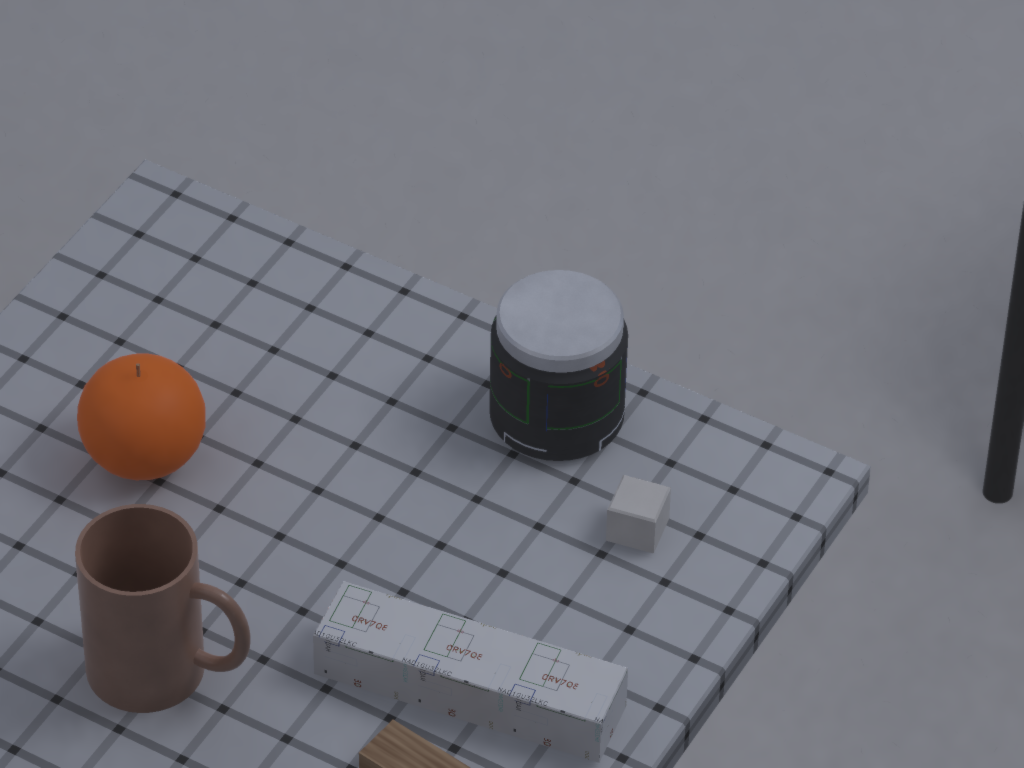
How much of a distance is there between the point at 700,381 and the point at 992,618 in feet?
1.260

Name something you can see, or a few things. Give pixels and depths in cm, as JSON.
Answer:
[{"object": "mug", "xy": [147, 609], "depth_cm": 253.4}, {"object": "jar", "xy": [558, 366], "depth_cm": 268.8}]

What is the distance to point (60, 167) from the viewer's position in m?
4.144

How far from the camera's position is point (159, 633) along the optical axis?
255.3 centimetres

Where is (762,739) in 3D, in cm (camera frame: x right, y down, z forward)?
(21.8, 30.9, 365.8)

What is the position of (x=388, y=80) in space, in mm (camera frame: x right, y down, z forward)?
(-125, -306, 4239)

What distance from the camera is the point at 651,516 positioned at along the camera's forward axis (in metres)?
2.679

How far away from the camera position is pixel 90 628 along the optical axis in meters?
2.567

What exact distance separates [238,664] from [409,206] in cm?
157.1

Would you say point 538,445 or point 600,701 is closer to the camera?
point 600,701

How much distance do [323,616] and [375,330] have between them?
29.0 cm

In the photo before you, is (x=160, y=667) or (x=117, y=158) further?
(x=117, y=158)

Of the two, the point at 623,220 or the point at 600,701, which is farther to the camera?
the point at 623,220

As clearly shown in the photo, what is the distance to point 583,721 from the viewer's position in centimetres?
255.8

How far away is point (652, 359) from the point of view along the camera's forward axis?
3974 mm

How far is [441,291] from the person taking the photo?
2862mm

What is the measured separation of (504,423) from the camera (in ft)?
9.009
